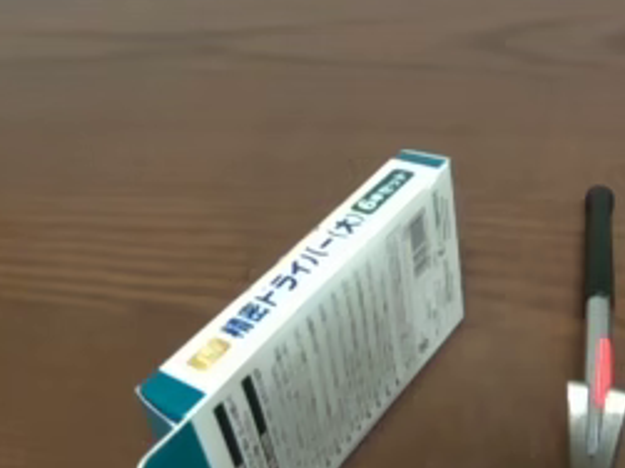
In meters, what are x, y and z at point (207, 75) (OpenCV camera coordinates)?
(-0.066, -0.102, 0.521)

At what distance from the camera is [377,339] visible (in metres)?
0.275

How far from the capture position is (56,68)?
0.557 meters

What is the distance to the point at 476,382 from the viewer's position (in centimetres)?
30.4

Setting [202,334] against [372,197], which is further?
[372,197]

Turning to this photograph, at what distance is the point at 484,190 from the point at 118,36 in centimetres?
31.9

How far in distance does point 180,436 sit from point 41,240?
227 mm

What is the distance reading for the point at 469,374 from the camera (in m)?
0.307

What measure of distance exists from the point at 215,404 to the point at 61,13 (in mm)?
497

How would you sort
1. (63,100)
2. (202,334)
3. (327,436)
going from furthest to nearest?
(63,100), (327,436), (202,334)

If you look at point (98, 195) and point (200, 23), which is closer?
point (98, 195)

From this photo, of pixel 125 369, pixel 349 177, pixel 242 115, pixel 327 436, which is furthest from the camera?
pixel 242 115

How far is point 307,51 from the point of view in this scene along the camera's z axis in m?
0.533

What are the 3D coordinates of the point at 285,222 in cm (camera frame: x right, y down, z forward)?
(-1.3, -0.6, 39.3)

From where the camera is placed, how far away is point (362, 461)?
283mm

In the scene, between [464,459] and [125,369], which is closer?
[464,459]

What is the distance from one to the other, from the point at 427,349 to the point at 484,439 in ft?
0.132

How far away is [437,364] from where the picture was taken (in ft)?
1.025

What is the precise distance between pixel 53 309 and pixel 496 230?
20.3 centimetres

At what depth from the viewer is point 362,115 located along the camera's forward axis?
46.1 cm

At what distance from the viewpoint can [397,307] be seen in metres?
0.280

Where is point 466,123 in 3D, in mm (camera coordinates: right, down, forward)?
(86, -61, 443)

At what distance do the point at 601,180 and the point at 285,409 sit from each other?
22.3 centimetres
